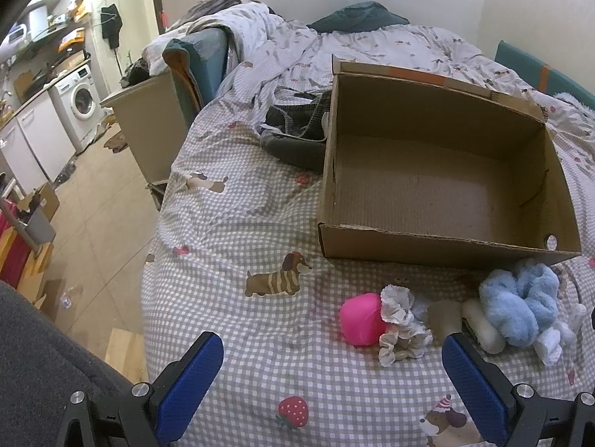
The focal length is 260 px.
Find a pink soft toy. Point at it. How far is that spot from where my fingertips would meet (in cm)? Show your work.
Where the fingertips would meet: pixel (331, 324), depth ≈ 13.1 cm
Pink soft toy: pixel (362, 325), depth ≈ 19.3 cm
Ahead = object depth - fingertip depth = 19.3 - 13.1 = 6.2 cm
Right of the fingertips ≈ 2.3 cm
Down from the fingertips ≈ 1.7 cm
Distance = √(ahead² + right² + down²) = √(6.2² + 2.3² + 1.7²) = 6.8 cm
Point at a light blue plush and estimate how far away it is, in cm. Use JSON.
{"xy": [519, 300], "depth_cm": 18.4}
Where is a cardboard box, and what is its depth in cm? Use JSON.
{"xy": [441, 170], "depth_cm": 31.6}
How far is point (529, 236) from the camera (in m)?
0.283
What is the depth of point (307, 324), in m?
0.217
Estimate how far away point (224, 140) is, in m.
0.376
